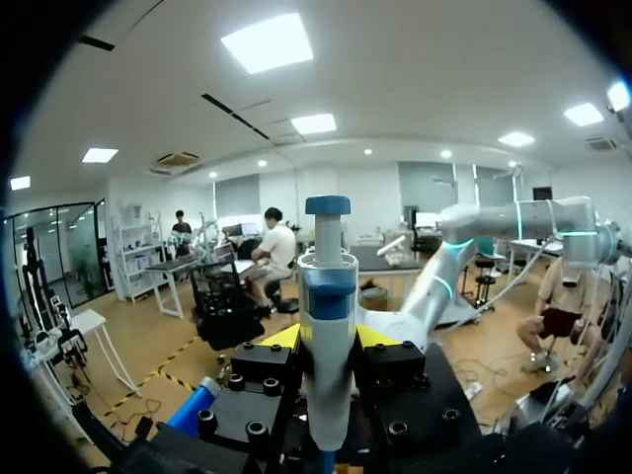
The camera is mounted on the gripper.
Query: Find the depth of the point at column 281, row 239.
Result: 252.5 centimeters
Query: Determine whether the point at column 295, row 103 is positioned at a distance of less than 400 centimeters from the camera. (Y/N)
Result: Y
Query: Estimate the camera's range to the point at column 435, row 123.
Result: 257.8 centimeters
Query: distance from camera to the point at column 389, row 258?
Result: 192.0 centimeters
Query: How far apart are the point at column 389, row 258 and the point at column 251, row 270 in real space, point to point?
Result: 143.8 centimeters
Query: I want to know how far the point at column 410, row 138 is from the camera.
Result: 324.1 centimeters
